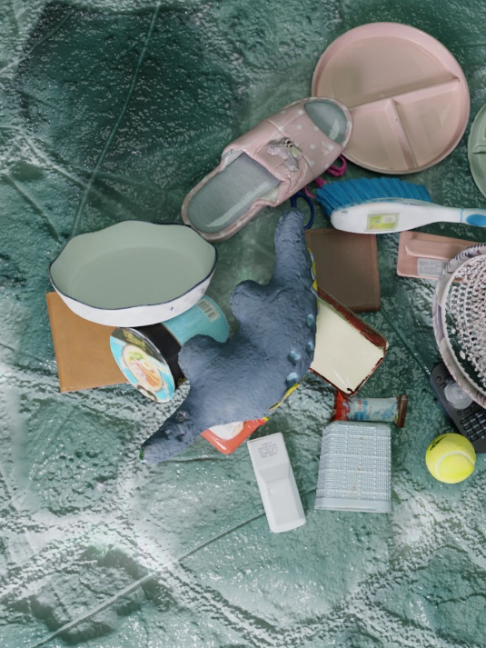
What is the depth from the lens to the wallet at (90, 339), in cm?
107.8
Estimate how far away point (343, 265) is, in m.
1.12
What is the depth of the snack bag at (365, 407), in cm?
111.6
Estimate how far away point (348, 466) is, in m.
1.03
